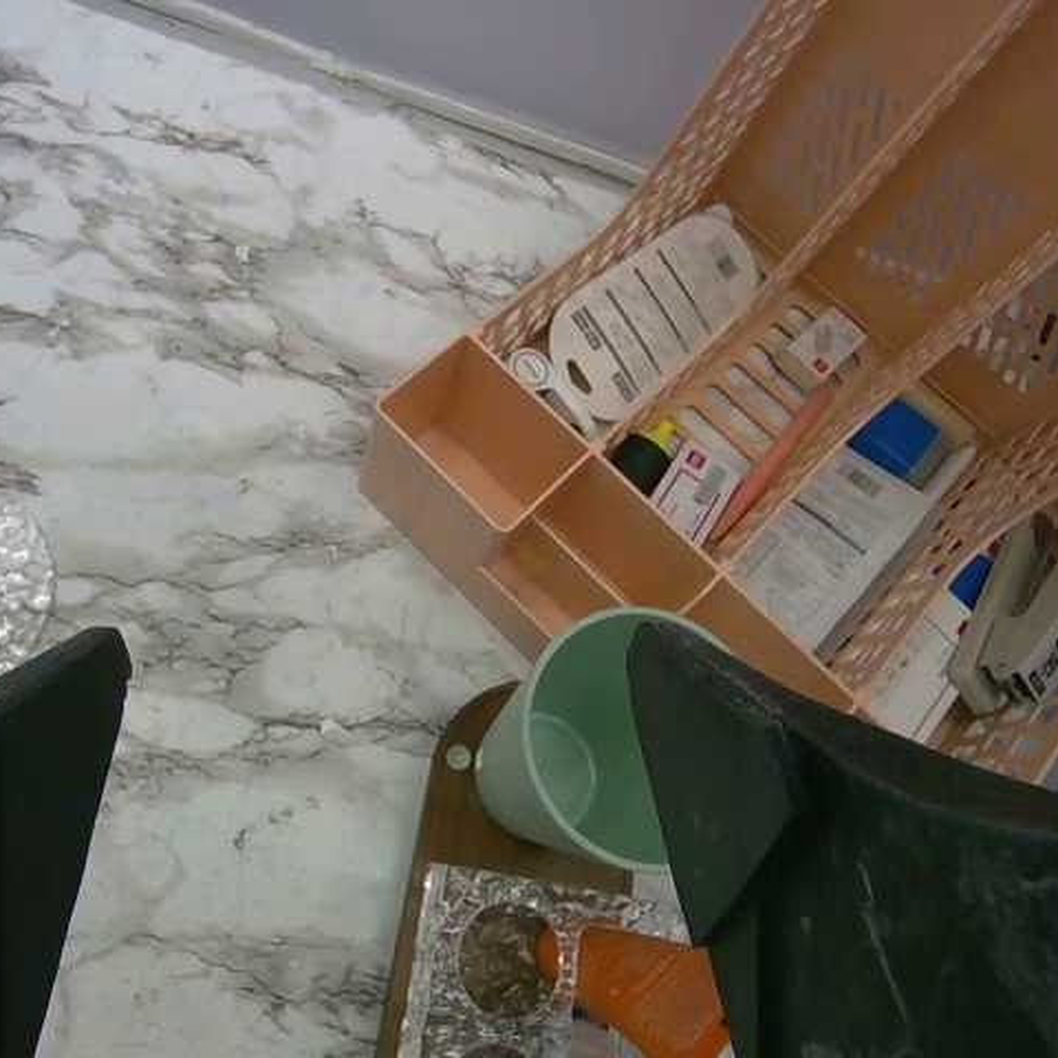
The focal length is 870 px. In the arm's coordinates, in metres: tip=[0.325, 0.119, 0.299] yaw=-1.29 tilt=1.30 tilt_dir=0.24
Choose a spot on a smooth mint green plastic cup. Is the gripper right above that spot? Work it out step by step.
Smooth mint green plastic cup: pixel (560, 772)
Spot straight below the gripper: (302, 813)
Offset right in the image ≈ 0.117 m
Offset up in the image ≈ 0.016 m
Image right, in the arm's axes = (cos(yaw), sin(yaw)) = (cos(-1.29), sin(-1.29)) = (0.277, -0.961)
Image up, in the arm's axes = (-sin(yaw), cos(yaw)) = (0.961, 0.277)
Move = offset right × image right + offset up × image up = 0.117 × (0.277, -0.961) + 0.016 × (0.961, 0.277) = (0.048, -0.108) m
Target = tip + move = (0.325, 0.119) + (0.048, -0.108) = (0.373, 0.011) m
Length of the move = √(0.048² + (-0.108)²) = 0.118 m
Lined up (within 0.02 m)? 0.118 ≥ 0.02, so no
